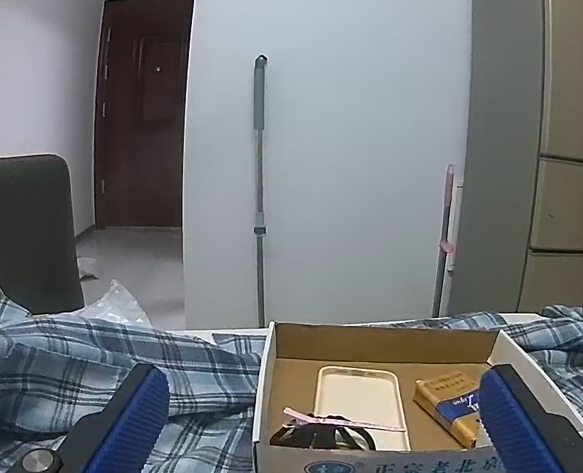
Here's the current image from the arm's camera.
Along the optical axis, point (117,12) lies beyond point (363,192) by 2.10 metres.
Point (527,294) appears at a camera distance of 1.07 metres.
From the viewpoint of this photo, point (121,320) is 0.38 metres away.
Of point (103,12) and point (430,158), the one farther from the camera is point (103,12).
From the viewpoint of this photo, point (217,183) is 1.41 metres away.
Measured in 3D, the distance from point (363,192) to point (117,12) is 3.41 metres.
